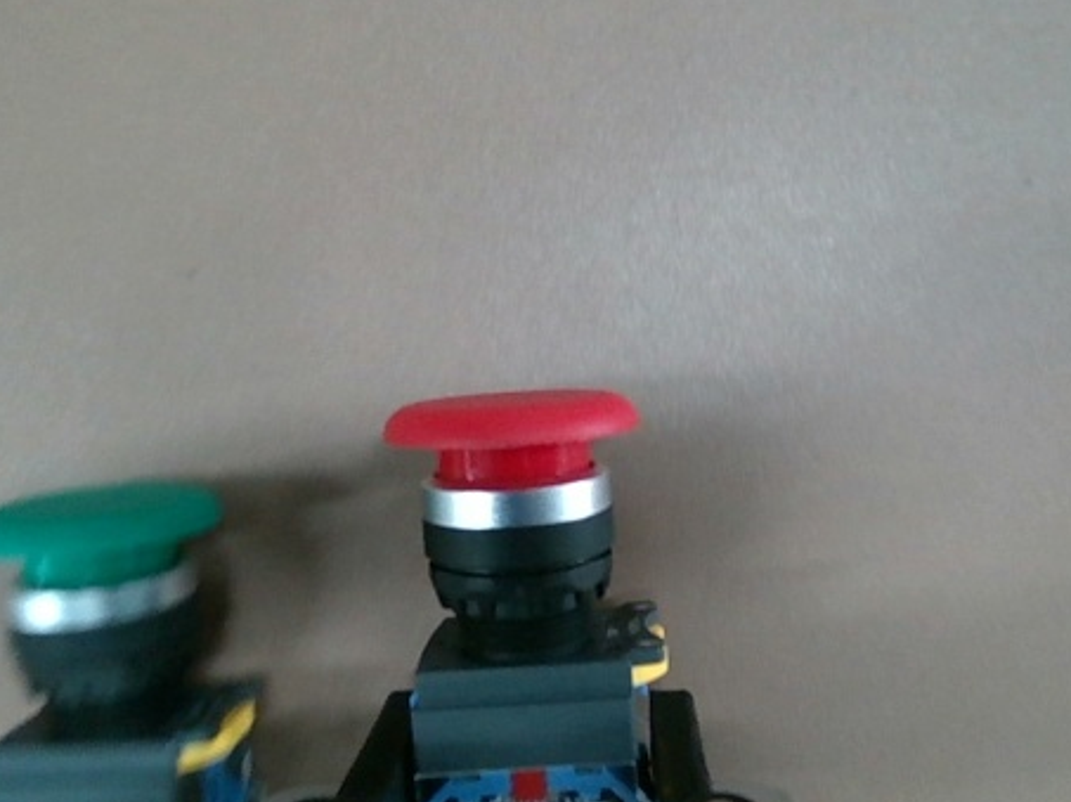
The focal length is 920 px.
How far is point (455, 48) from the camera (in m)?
0.17
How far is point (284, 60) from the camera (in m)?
0.17
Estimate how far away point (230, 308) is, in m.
0.17
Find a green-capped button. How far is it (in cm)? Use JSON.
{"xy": [107, 533], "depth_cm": 14.9}
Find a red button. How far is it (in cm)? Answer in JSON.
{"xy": [516, 438], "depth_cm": 13.7}
